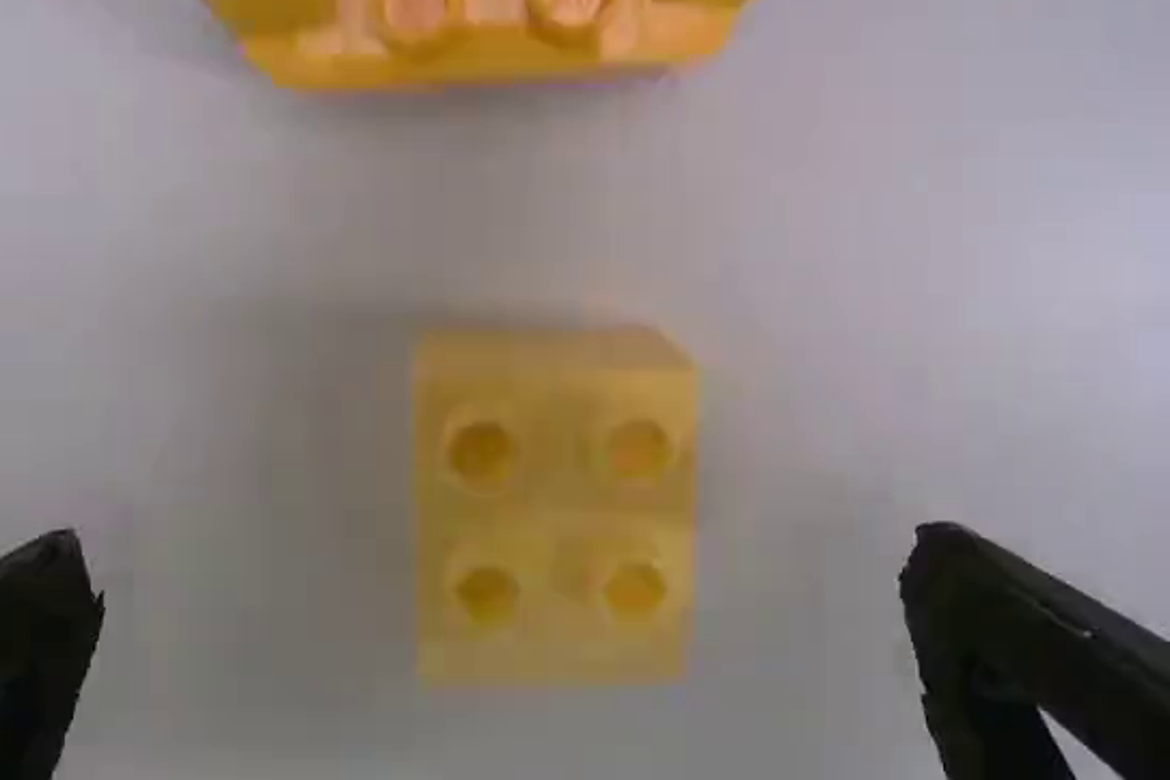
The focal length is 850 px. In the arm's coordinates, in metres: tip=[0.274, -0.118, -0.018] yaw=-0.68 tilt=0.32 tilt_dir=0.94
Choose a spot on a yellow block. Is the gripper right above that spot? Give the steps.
Yellow block: pixel (555, 508)
Going straight down, the gripper lands at: (502, 575)
Error right in the picture ≈ 0.006 m
Error up in the picture ≈ 0.009 m
Picture right, in the arm's axes = (cos(yaw), sin(yaw)) = (cos(-0.68), sin(-0.68)) = (0.778, -0.629)
Picture up, in the arm's axes = (-sin(yaw), cos(yaw)) = (0.629, 0.778)
Move = error right × picture right + error up × picture up = 0.006 × (0.778, -0.629) + 0.009 × (0.629, 0.778) = (0.010, 0.003) m
Target = tip + move = (0.274, -0.118) + (0.010, 0.003) = (0.284, -0.115) m
Length of the move = √(0.010² + 0.003²) = 0.010 m
Lined up (within 0.02 m)? 0.010 < 0.02, so yes
